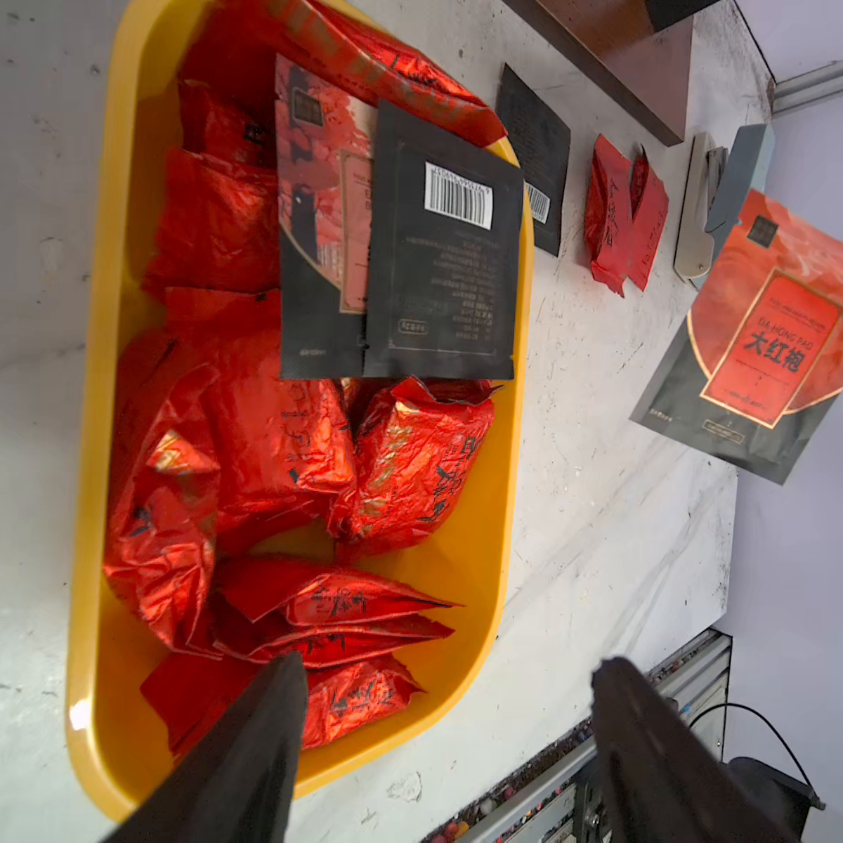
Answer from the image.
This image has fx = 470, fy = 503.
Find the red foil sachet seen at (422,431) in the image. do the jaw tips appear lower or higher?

The jaw tips are lower in the image.

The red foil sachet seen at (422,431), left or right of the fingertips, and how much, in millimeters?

Should be 14 mm to the left.

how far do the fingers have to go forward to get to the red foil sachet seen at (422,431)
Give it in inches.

4.3 in more.

